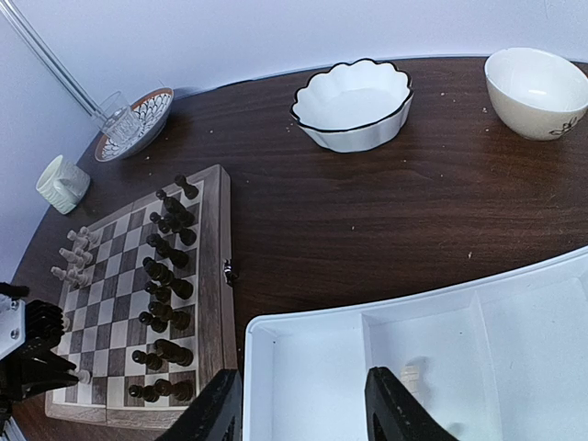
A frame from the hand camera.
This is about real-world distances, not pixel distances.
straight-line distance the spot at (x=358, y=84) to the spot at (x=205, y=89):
15 inches.
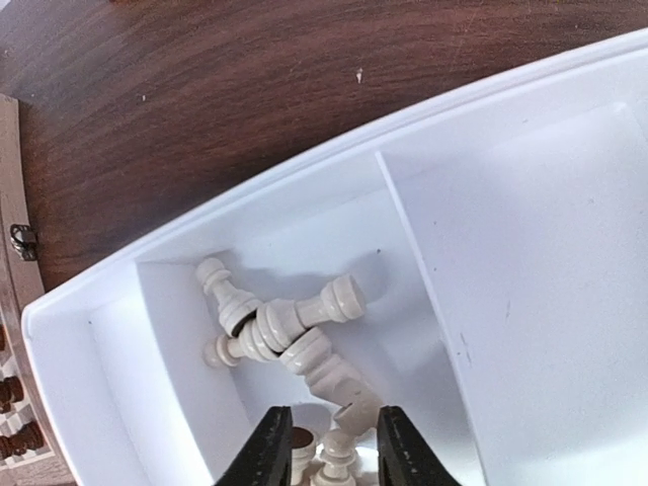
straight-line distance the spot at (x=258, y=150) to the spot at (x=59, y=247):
5 inches.
